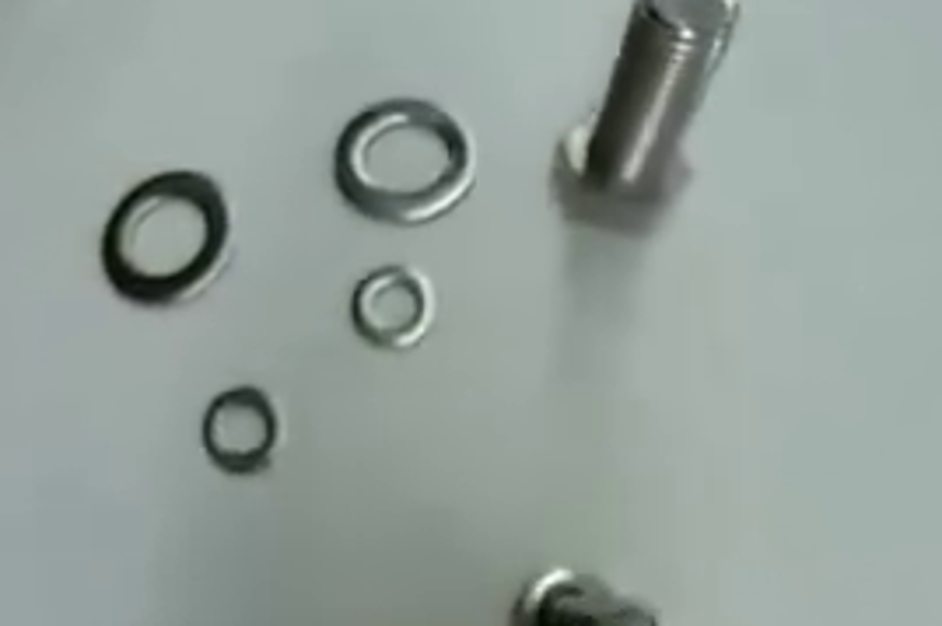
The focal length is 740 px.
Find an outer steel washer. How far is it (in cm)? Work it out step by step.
Position in the image: (376, 197)
Endpoints: (334, 160), (474, 160)
Span in the image = 474 - 334 = 140 px
Physical span ≈ 3.5 cm
Depth = focal length · physical span / span in the image = 740 · 3.5 / 140 = 18.5 cm
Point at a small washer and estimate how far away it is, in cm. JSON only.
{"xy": [173, 187], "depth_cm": 17.1}
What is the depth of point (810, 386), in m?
0.168
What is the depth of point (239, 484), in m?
0.151
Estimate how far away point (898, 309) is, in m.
0.176
